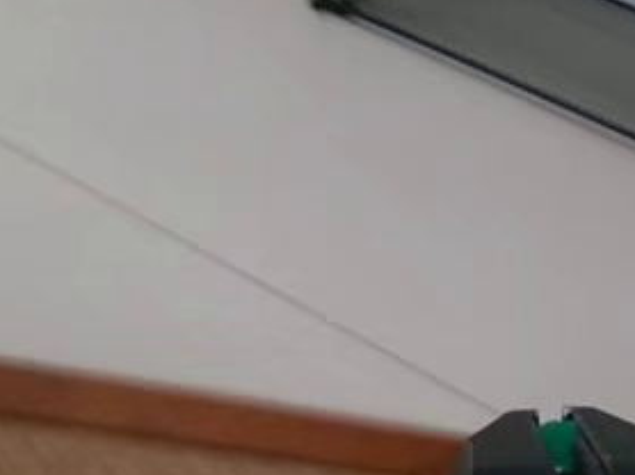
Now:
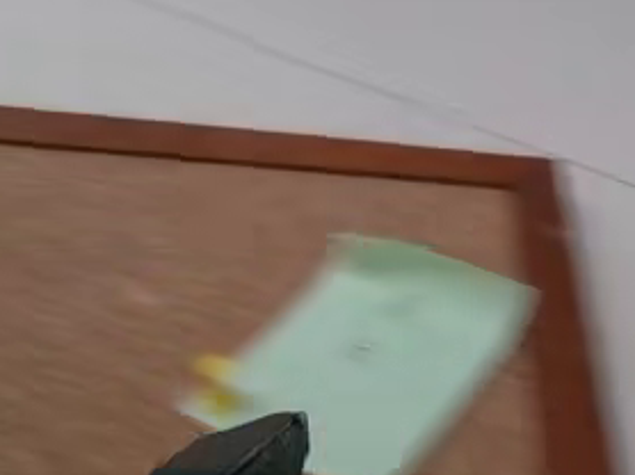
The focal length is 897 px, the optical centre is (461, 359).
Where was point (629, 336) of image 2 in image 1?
out of view
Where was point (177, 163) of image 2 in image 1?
[6, 425]
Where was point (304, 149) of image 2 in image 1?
[175, 412]
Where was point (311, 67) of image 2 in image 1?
[217, 271]
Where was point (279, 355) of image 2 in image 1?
out of view
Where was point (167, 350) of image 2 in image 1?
out of view
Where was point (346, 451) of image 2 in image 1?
out of view
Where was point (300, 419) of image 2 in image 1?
on the gripper
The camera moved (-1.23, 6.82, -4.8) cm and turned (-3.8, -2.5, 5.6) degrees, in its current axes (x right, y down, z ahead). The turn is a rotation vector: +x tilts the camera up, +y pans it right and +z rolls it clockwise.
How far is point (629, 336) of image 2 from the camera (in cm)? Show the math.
Match in image 1: out of view, so can't triangulate
Depth by eye: about 24.5 cm
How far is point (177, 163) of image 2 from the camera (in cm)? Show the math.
Match in image 1: (6, 425)
Lens distortion: small
Without the rotation = (6, 425) rotated by (3.8, 2.5, -5.6) degrees = (61, 406)
Parallax in y = 406 - 163 = 243 px
Pixels from centre = 406 - 359 = 47 px
Depth = (focal length * move down - pixels from centre * move ahead) / parallax = (897 * 6.82 - 47 * (-4.8)) / 243 = (6117.54 - (-225.6)) / 243 = 6343.14 / 243 = 26.1 cm
